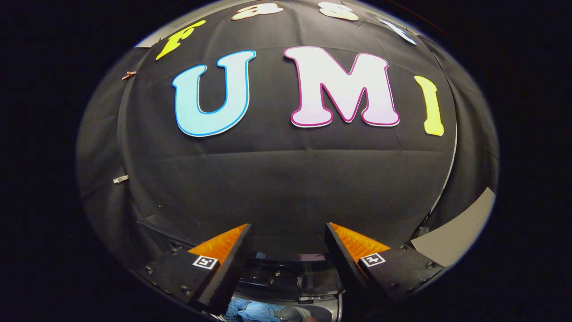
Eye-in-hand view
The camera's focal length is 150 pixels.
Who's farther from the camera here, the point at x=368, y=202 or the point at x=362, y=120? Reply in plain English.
Between the point at x=368, y=202 and the point at x=362, y=120, the more distant from the lens is the point at x=368, y=202.
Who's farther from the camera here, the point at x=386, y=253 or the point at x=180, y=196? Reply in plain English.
Between the point at x=386, y=253 and the point at x=180, y=196, the more distant from the lens is the point at x=180, y=196.
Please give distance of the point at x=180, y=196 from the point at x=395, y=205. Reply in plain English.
The actual distance between the point at x=180, y=196 and the point at x=395, y=205 is close to 85.1 centimetres.
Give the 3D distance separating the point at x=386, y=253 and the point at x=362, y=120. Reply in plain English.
From the point at x=386, y=253 to the point at x=362, y=120 it is 40.7 centimetres.
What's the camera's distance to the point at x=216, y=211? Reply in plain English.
From the lens, the point at x=216, y=211 is about 46.7 centimetres away.
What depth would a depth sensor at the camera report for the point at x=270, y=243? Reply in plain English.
Measured from the camera, the point at x=270, y=243 is 49.9 centimetres away.
